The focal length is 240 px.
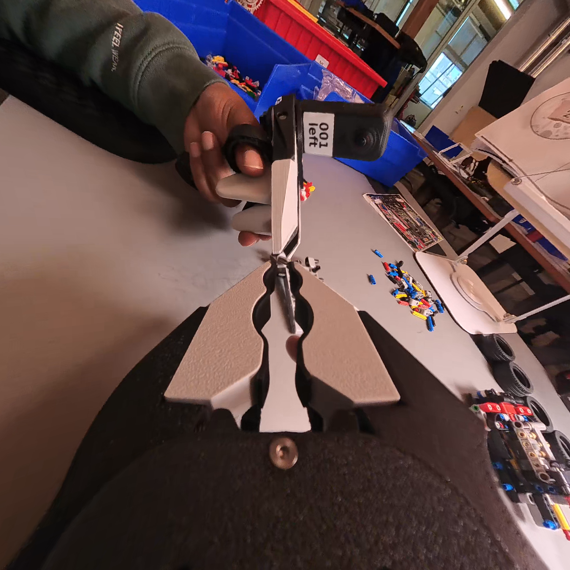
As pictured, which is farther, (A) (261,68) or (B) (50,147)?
(A) (261,68)

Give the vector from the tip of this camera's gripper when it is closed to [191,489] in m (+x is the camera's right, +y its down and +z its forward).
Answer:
(-0.017, 0.052, -0.108)

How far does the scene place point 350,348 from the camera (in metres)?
0.078

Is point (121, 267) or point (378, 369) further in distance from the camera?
point (121, 267)

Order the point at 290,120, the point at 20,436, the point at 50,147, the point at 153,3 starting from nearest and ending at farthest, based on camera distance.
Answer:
the point at 20,436, the point at 290,120, the point at 50,147, the point at 153,3

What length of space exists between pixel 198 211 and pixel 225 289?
9.7 cm

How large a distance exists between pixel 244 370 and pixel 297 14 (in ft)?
2.764

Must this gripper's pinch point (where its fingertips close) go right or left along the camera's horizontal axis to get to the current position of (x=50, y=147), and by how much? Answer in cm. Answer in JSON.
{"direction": "left", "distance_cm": 20.3}

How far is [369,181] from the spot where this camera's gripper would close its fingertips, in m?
0.519

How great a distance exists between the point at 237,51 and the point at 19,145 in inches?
21.86

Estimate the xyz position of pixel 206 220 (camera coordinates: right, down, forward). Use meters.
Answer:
(-0.081, -0.066, 0.245)

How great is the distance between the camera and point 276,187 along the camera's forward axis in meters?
0.155

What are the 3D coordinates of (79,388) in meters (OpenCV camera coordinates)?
(-0.111, 0.056, 0.129)

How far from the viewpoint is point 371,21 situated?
93.38 inches

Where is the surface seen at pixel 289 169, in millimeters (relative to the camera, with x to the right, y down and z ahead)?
(3, -76, 157)

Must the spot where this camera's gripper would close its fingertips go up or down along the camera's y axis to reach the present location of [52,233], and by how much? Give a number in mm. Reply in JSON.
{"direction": "up", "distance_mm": 22}

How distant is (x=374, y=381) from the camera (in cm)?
6.8

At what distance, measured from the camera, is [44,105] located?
220 mm

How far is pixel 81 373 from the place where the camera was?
0.436 ft

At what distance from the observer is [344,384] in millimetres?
67

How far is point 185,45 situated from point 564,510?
1.957 ft

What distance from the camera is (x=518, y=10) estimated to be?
132.26 inches

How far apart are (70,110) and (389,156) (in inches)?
21.97

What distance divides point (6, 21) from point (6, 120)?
0.099 metres

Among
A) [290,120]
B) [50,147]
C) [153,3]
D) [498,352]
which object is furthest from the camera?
[153,3]

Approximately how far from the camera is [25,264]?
5.91 inches

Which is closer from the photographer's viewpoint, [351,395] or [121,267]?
[351,395]
